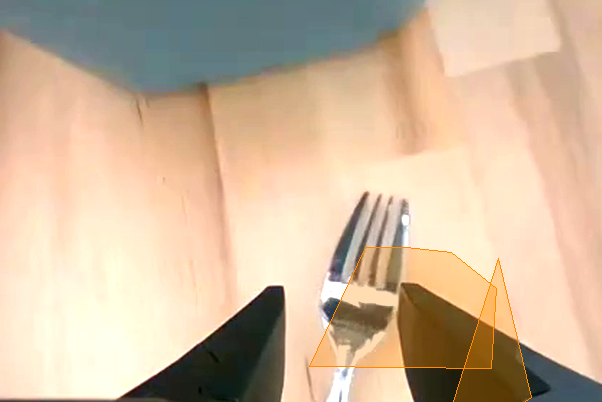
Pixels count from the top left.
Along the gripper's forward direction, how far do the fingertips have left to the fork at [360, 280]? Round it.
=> 4 cm
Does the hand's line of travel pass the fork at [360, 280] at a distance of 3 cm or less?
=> yes
